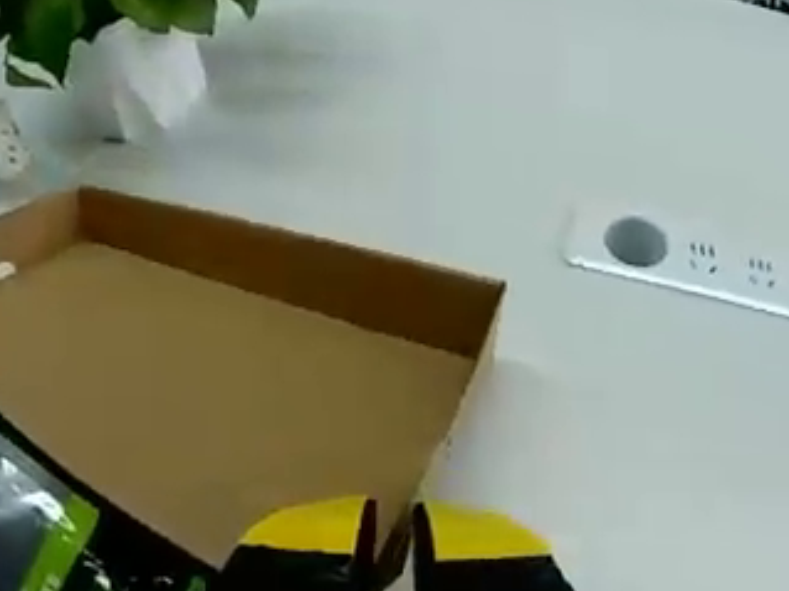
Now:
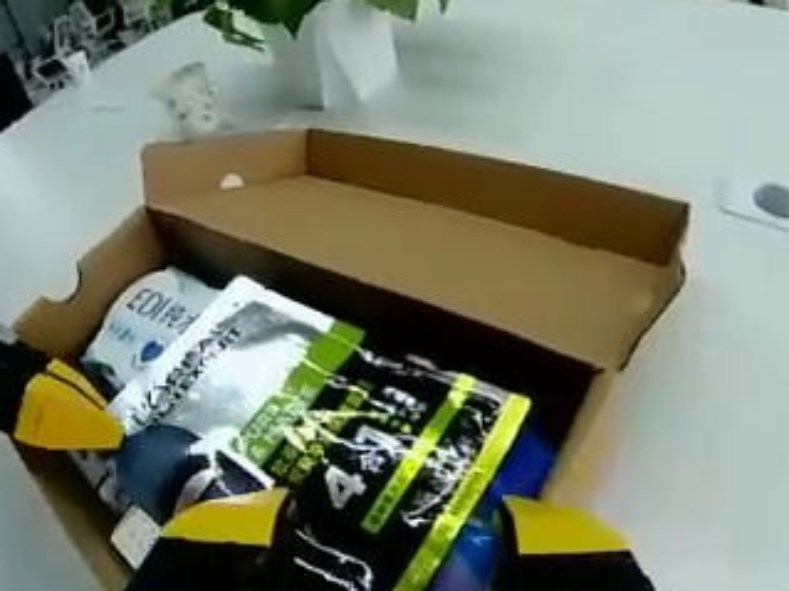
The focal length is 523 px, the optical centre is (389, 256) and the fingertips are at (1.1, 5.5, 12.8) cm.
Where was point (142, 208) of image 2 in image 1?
out of view
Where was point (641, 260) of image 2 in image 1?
[448, 352]
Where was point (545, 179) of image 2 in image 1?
[334, 257]
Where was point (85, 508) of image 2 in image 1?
out of view
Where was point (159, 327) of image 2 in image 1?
out of view
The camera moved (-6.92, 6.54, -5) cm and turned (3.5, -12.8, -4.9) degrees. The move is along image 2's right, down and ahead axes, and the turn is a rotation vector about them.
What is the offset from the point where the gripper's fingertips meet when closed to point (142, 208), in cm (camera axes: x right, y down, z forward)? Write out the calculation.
Match in image 1: out of view, so can't triangulate
Estimated depth ≈ 31.3 cm
Right of the camera ≈ -16.1 cm
Down from the camera ≈ -3.1 cm
Offset = (right, down, depth) - fingertips = (-16.1, -3.1, 31.3) - (1.1, 5.5, 12.8) = (-17.2, -8.6, 18.5) cm
Would the fingertips close on that exact spot? no
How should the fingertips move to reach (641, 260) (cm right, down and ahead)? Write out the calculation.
Match in image 1: (448, 352)
Lens distortion: noticeable, but triangulation still works here
With the camera's turn undone = (448, 352) rotated by (-3.5, 12.8, 4.9) degrees = (562, 402)
Shift in y = 402 - 260 = 142 px
Pixels from centre = 402 - 256 = 146 px
Depth = (focal length · move down - pixels from centre · move ahead) / shift = (523 · 6.54 - 146 · (-5)) / 142 = (3420.42 - (-730)) / 142 = 4150.42 / 142 = 29.2 cm
Right of the camera ≈ 15.3 cm
Down from the camera ≈ 0.2 cm
Offset = (right, down, depth) - fingertips = (15.3, 0.2, 29.2) - (1.1, 5.5, 12.8) = (14.2, -5.3, 16.4) cm
Would the fingertips close on that exact spot? no
